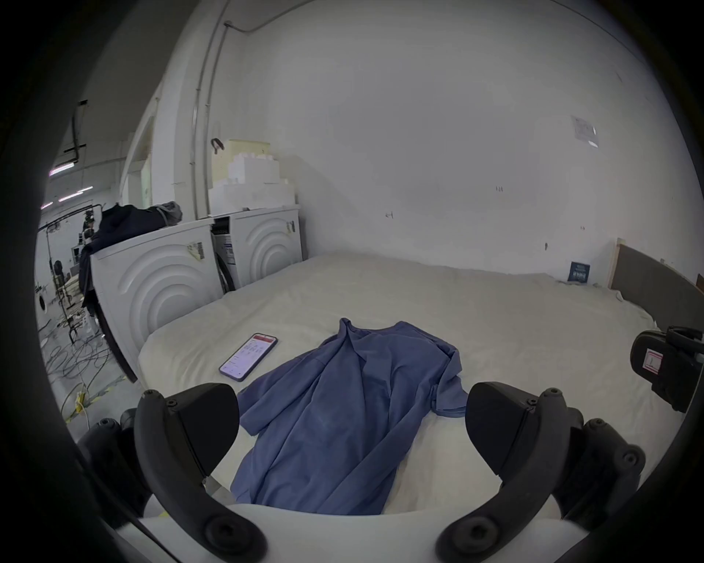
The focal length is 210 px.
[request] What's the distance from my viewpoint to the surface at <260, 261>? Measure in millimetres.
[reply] 1058 mm
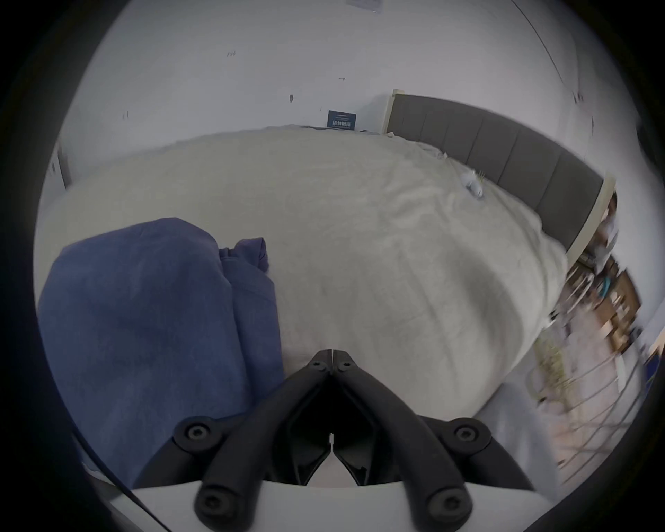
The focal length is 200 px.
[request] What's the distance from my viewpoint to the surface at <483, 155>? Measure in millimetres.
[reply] 487 mm
